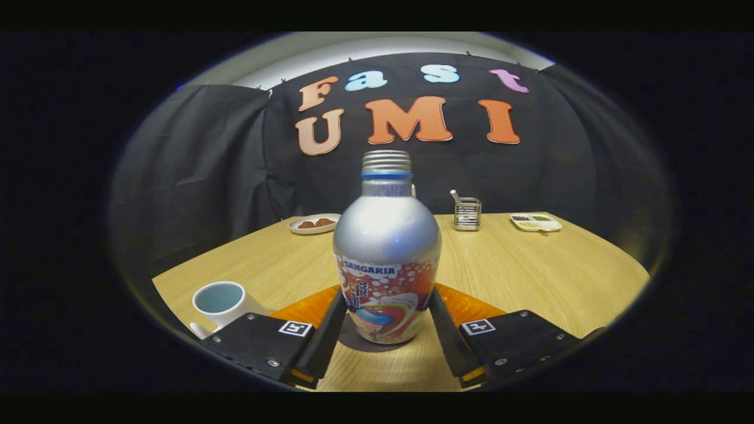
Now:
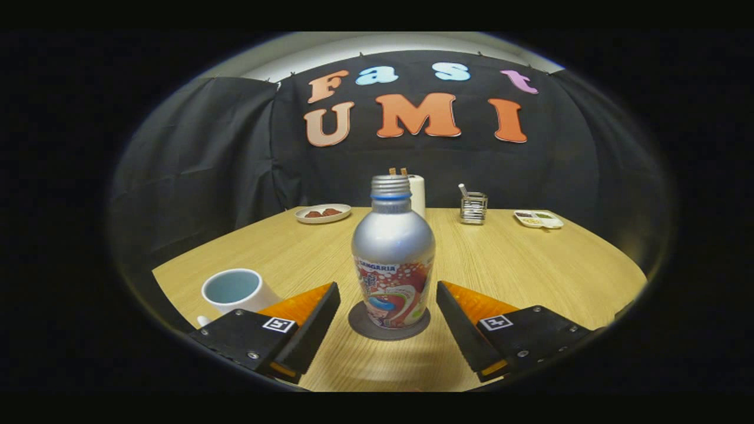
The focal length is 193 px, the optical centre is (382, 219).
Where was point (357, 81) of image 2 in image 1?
[346, 87]
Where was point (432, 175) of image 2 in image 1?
[423, 182]
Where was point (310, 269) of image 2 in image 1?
[300, 281]
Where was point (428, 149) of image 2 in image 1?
[420, 154]
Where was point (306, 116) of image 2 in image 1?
[297, 125]
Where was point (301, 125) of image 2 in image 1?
[293, 134]
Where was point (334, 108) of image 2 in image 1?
[325, 116]
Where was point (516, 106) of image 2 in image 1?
[507, 106]
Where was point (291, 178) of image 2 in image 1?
[285, 187]
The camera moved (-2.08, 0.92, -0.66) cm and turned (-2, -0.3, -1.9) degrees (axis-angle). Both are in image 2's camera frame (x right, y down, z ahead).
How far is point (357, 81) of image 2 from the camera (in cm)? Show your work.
Match in image 1: (346, 87)
Lens distortion: too large to triangulate
Estimated depth ~ 69.6 cm
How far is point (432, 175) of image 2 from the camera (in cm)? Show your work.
Match in image 1: (423, 182)
Lens distortion: too large to triangulate
Estimated depth ~ 78.1 cm
